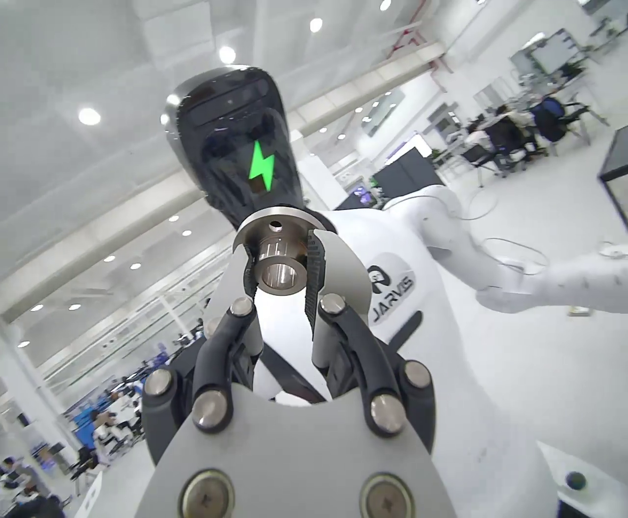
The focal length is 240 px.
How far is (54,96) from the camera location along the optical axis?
2.53 meters

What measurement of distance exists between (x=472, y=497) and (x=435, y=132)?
730.4 centimetres

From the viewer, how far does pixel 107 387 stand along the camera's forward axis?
5.25 meters

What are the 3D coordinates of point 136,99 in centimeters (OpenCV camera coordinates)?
(-230.2, -211.7, 320.5)

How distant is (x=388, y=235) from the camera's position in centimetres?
32.0

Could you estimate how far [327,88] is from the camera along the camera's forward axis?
5.66m

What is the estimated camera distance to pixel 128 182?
14.020 ft

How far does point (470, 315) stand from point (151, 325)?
22.250 ft

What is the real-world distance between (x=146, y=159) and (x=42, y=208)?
173.2 centimetres

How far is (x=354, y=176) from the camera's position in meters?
6.74

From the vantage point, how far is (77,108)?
2804mm

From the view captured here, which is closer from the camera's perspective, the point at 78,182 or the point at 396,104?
the point at 78,182

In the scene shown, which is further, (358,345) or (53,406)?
(53,406)

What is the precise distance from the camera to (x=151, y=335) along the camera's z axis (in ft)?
19.34

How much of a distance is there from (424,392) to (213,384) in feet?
0.20

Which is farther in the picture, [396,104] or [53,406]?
[396,104]

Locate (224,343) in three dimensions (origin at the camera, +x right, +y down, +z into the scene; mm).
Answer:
(-24, 30, 75)

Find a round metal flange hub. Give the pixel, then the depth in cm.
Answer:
(272, 226), 13.2 cm
